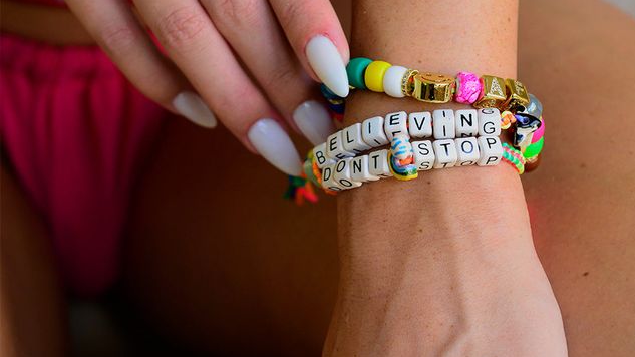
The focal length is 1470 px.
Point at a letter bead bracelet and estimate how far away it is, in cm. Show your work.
Pixel: (418, 147)
Edge pixels: (290, 180), (543, 127)
Span in pixels = √((543 − 290)² + (180 − 127)²) = 258 px
True span ≈ 7.2 cm
Distance = focal length × true span ÷ span in pixels = 1470 × 7.2 ÷ 258 = 41.0 cm
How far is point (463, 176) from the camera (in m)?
0.414
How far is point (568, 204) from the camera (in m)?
0.434
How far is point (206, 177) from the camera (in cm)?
52.1
